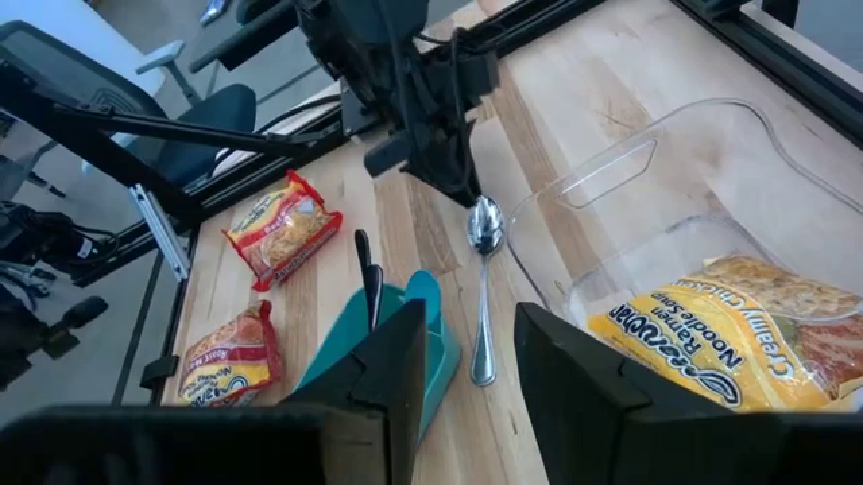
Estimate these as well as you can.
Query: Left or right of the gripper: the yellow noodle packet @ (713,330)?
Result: Right!
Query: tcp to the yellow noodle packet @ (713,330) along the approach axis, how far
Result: 10.5 cm ahead.
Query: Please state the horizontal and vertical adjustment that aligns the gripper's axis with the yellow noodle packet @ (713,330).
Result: Go 14.0 cm right and 6.9 cm down.
